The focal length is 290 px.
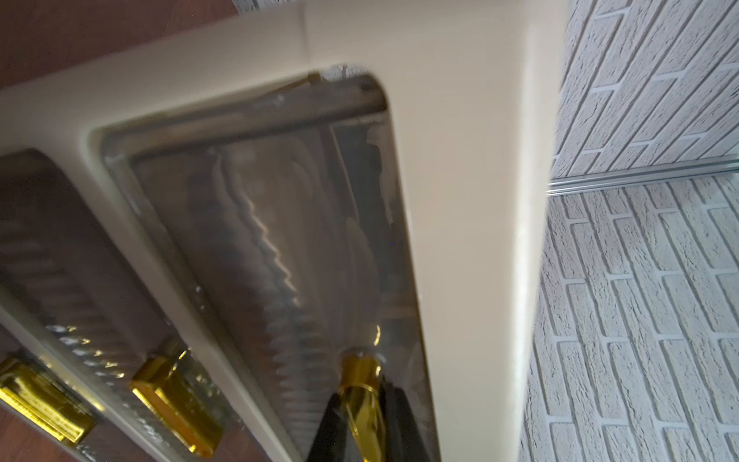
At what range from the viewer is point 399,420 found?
76 mm

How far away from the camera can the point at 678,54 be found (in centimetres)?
47.1

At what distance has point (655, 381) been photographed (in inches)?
22.40

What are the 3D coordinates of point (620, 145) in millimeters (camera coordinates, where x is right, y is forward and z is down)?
(560, 654, -178)

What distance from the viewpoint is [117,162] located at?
0.06 m

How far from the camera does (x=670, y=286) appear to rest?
625 mm

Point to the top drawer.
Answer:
[274, 213]

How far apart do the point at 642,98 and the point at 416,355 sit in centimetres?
72.6

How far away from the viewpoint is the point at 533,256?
2.40 inches

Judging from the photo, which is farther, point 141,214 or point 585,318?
point 585,318

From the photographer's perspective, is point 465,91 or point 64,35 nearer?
point 465,91

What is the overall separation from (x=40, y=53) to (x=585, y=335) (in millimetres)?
868

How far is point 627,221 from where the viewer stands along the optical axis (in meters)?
0.70

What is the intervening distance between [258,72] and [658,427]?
829 mm

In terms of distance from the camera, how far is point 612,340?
2.013ft

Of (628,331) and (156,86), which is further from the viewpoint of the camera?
(628,331)

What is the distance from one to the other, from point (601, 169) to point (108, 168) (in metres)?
0.93

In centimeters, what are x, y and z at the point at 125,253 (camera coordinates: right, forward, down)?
(-6.3, 7.5, 0.5)
